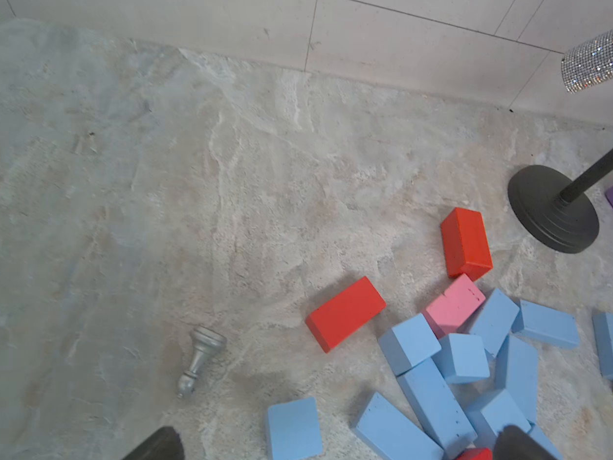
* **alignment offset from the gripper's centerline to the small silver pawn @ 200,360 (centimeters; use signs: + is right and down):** [-8.8, 6.3]
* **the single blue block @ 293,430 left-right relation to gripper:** left
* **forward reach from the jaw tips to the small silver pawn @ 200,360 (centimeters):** 9.4
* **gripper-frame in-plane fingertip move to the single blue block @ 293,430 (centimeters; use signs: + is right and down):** [-2.7, 8.2]
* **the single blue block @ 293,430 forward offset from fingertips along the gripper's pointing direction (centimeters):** 6.1
